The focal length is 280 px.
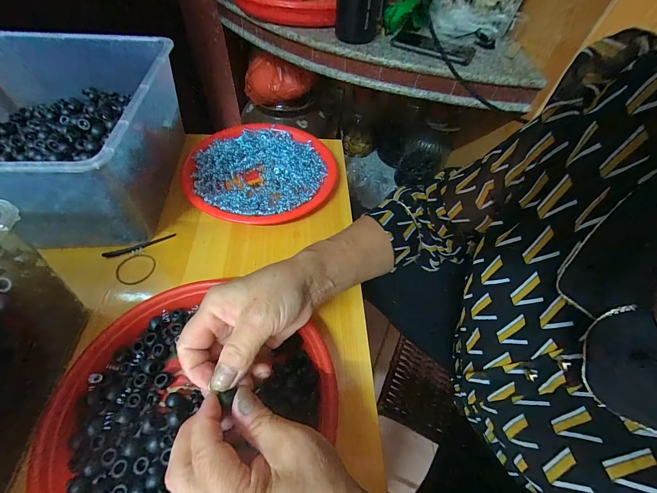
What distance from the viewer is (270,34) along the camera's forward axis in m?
0.65

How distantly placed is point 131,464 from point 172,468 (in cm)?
10.1

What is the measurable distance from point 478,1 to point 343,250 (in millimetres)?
738

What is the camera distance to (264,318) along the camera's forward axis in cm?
19.9

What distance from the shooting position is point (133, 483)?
0.22 metres

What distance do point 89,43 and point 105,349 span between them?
41.8 cm

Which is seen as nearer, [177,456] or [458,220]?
[177,456]

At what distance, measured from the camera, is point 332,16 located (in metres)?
0.62

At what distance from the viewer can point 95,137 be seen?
1.042ft

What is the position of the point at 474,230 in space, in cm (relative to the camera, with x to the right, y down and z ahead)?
(15.1, -1.7, 29.2)

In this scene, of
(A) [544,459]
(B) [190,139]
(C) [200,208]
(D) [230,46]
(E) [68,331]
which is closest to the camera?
(A) [544,459]

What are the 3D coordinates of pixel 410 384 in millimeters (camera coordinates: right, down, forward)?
(133, 225, 461)

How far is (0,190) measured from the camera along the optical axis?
26.2 cm

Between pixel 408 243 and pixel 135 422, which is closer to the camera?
pixel 135 422

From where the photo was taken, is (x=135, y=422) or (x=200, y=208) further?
(x=200, y=208)

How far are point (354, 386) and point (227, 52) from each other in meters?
0.93

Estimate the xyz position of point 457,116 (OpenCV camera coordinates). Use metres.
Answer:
(0.394, -0.395, 0.867)

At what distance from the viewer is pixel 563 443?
18.8 centimetres

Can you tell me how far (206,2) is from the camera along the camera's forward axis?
701mm

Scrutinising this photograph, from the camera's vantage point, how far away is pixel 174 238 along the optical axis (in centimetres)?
37.9

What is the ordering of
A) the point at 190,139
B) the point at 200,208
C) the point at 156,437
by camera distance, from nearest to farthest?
the point at 156,437
the point at 200,208
the point at 190,139

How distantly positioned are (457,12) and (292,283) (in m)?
0.79

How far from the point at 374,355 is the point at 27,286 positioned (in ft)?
2.21
